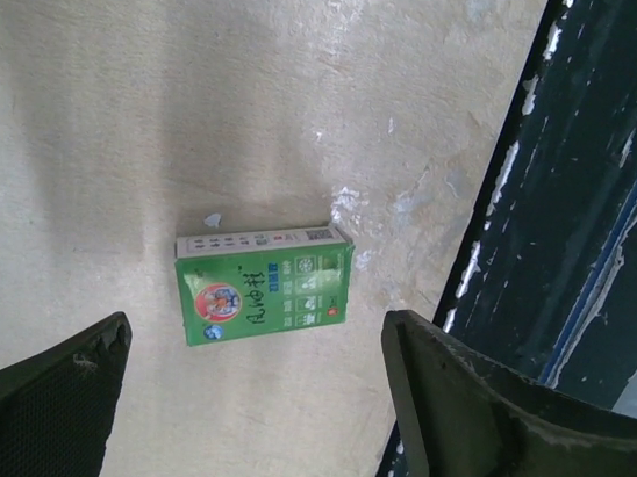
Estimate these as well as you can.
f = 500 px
Prompt: Find: distance between gripper tips and the small green box located at (262, 279). Answer in a sentence.
Response: Right now, the small green box located at (262, 279) is 1.8 cm from the gripper tips.

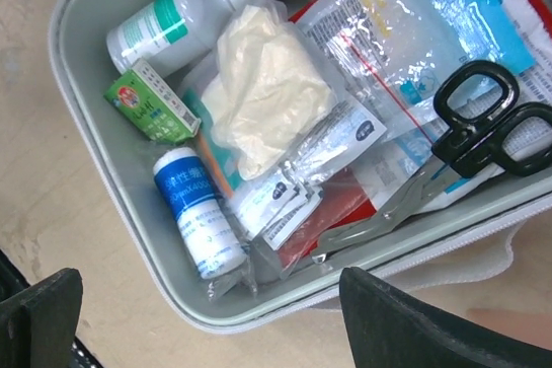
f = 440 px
Prompt: Find: distance between gripper tips and the green box located at (142, 95). Answer in a sentence.
Response: Right now, the green box located at (142, 95) is 16.5 cm from the gripper tips.

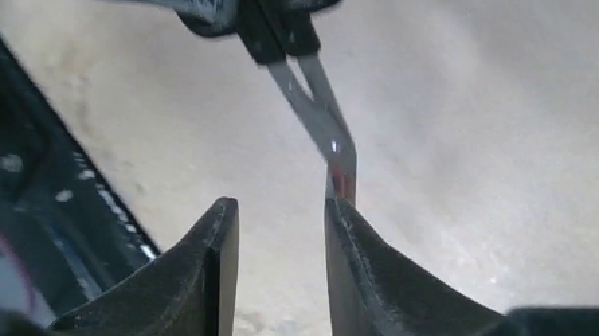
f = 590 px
Prompt: Find: distance between gripper tips and the scissors located at (286, 10). Answer in a sentence.
Response: Right now, the scissors located at (286, 10) is 7.1 cm from the gripper tips.

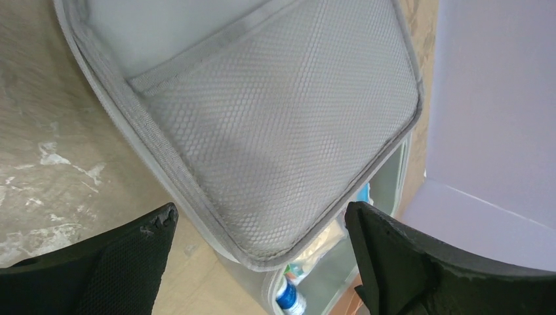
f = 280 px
Prompt: Find: distance between gripper tips and the white bottle located at (290, 300). Answer in a sentence.
Response: Right now, the white bottle located at (290, 300) is 24.3 cm from the gripper tips.

